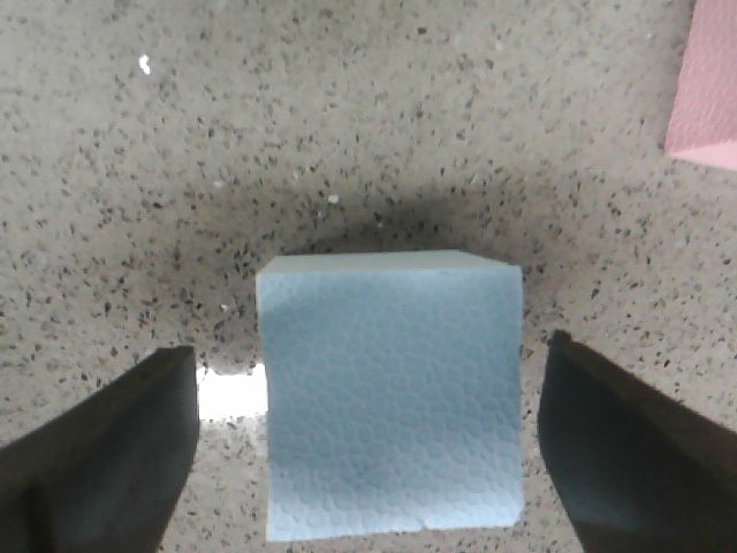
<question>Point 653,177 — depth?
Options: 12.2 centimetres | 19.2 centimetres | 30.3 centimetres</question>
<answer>19.2 centimetres</answer>
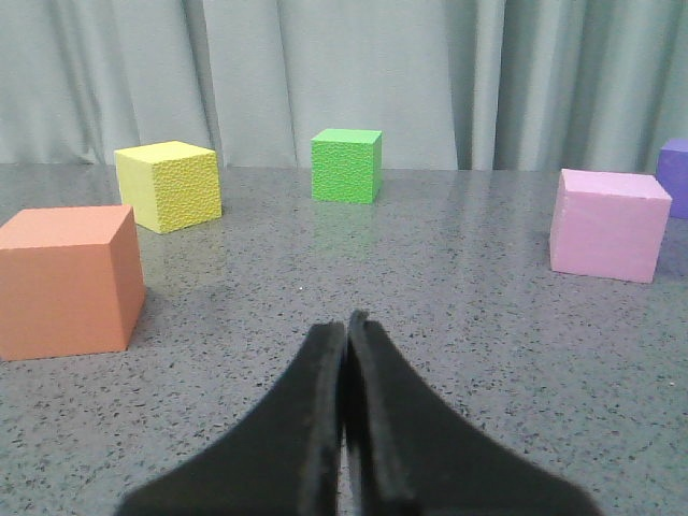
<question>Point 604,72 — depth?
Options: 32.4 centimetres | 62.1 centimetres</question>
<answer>62.1 centimetres</answer>
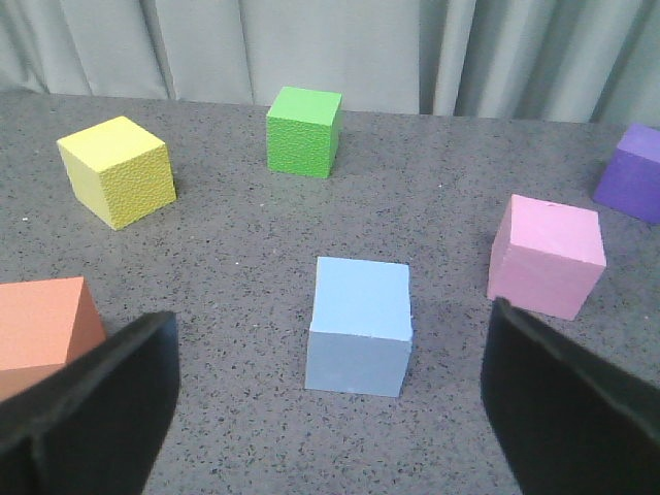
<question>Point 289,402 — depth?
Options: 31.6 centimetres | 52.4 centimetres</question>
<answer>31.6 centimetres</answer>
